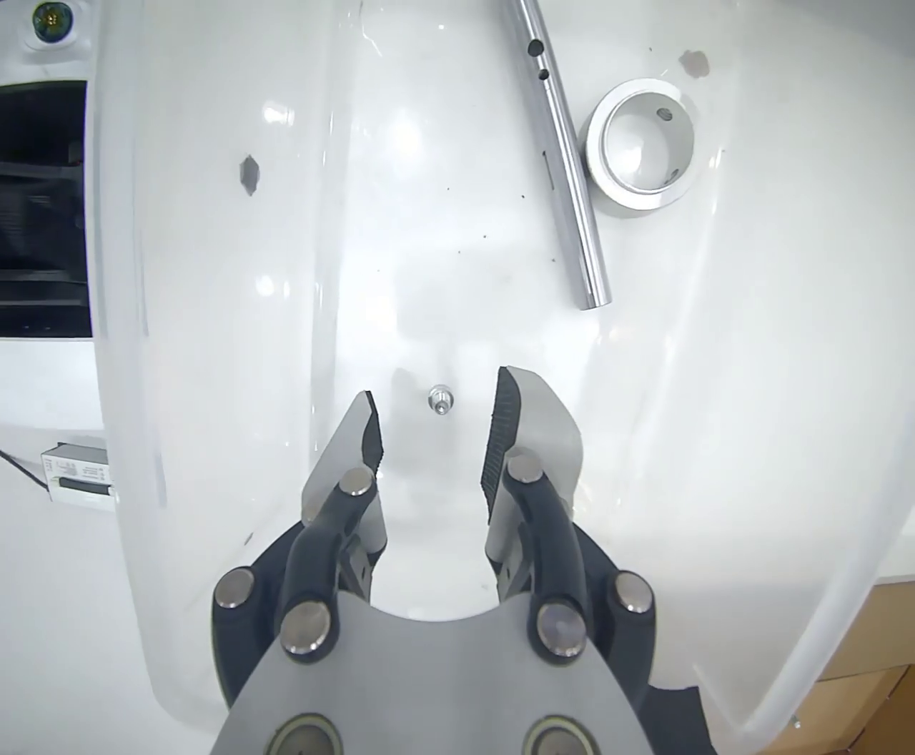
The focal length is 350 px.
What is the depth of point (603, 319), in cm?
16.7
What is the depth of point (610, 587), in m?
0.067
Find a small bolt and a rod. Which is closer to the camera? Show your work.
Small bolt: at (439, 398), depth: about 17.4 cm
Rod: at (565, 179), depth: about 14.5 cm
Comparison: 14.5 < 17.4
Answer: rod
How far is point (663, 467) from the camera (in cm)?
18.3
